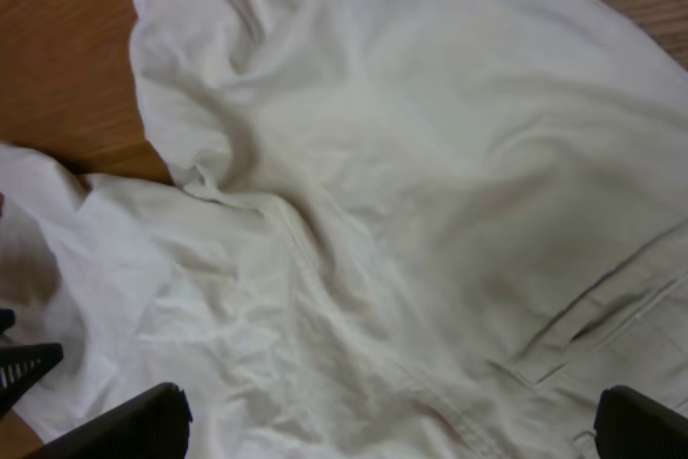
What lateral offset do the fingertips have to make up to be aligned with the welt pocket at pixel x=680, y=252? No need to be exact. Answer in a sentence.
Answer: It comes to 15 cm right.
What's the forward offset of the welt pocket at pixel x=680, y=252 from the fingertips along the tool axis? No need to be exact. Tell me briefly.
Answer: 14 cm ahead.
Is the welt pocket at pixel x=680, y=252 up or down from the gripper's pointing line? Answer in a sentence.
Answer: Move down.
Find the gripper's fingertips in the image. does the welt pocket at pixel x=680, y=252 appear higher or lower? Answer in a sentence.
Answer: The welt pocket at pixel x=680, y=252 is higher in the image.
